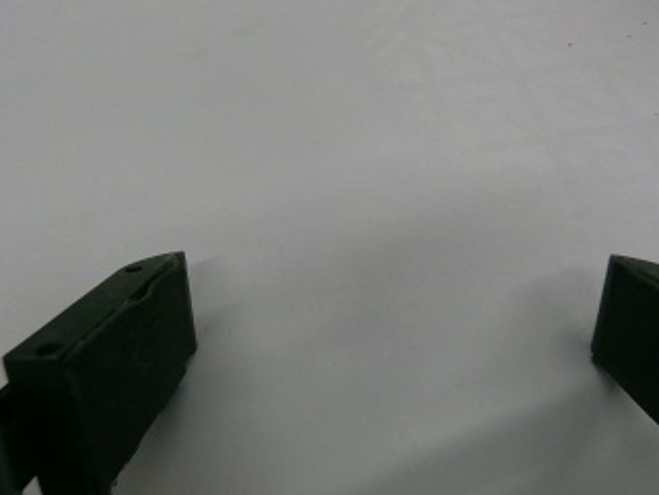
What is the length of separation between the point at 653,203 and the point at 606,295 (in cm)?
9.6

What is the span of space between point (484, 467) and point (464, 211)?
83 mm

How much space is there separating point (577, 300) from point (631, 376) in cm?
5.6

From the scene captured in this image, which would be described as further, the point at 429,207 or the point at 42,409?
the point at 429,207

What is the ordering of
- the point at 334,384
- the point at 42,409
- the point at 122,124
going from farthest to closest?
the point at 122,124
the point at 334,384
the point at 42,409

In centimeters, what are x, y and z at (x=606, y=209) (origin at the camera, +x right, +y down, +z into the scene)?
(10.5, -1.5, 16.4)

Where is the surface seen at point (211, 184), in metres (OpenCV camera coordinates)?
(-0.041, -0.022, 0.157)

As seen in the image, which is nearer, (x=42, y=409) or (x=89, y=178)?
(x=42, y=409)

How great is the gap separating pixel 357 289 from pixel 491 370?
4.6cm

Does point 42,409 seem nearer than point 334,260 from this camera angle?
Yes

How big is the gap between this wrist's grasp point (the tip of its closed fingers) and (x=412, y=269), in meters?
0.03

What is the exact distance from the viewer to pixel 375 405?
12.3 centimetres

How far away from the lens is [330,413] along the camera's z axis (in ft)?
0.40

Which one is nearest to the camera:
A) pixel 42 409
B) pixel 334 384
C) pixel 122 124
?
pixel 42 409

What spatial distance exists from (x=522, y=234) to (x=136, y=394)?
0.13 metres

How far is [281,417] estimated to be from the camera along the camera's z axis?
0.12 meters

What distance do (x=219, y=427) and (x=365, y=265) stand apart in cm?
6.3

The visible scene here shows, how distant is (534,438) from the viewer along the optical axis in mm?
120

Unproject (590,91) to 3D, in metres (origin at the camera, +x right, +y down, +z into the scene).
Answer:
(0.122, -0.073, 0.203)

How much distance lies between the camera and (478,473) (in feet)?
0.38

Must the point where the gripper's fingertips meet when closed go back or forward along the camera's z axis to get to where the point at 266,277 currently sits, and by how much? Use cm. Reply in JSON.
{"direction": "forward", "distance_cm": 2.8}

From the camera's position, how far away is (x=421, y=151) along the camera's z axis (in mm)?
173

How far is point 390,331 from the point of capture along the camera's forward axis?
13.4 centimetres

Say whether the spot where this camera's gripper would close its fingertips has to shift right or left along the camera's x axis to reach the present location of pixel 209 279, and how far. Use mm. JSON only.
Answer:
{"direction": "left", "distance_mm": 53}

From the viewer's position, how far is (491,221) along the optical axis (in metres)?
0.16

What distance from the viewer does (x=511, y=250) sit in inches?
5.95

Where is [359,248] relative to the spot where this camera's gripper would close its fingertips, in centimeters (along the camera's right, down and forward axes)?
(-0.6, -0.6, 3.3)
